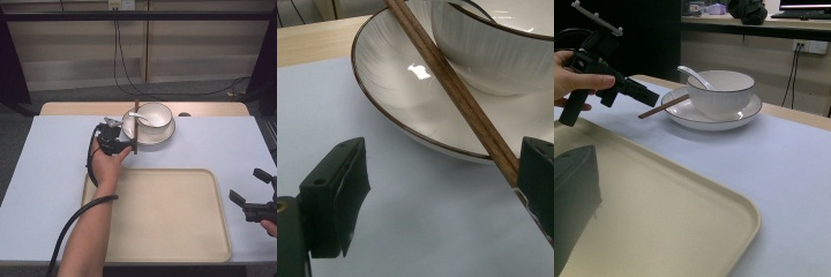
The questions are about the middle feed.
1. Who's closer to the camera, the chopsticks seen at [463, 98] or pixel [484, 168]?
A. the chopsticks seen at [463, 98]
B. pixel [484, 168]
A.
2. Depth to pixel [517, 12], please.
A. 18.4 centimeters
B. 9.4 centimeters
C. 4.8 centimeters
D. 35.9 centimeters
A.
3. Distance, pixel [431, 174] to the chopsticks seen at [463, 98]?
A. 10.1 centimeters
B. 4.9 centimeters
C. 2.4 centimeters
B.
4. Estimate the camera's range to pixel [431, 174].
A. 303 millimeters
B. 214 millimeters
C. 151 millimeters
C.
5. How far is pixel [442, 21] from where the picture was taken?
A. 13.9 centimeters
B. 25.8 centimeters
A.
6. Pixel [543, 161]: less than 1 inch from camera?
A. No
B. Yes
A.
